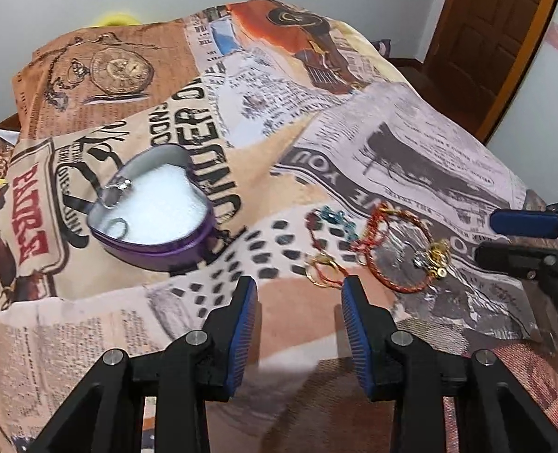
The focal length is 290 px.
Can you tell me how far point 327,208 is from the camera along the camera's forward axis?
192mm

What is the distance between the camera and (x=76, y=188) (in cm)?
21.9

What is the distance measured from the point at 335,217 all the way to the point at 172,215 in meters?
0.116

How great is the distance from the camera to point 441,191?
0.228m

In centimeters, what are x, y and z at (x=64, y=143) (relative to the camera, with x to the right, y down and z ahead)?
(-34.1, -12.4, 34.3)

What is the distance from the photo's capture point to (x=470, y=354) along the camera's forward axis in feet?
0.378

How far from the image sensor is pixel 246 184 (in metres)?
0.238

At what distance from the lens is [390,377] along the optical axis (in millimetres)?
63

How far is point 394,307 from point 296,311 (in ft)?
0.179

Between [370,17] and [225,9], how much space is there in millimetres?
1294

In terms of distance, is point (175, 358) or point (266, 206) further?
point (266, 206)

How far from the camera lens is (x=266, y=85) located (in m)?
0.328

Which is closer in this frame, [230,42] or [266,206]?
[266,206]

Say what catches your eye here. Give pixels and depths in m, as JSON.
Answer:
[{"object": "bed", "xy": [416, 136], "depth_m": 0.297}]

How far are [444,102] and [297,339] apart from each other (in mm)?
2028

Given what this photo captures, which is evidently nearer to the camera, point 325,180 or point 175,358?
point 175,358

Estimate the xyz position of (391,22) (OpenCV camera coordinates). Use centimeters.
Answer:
(73.6, -137.0, 145.2)

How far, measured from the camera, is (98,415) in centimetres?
4.9
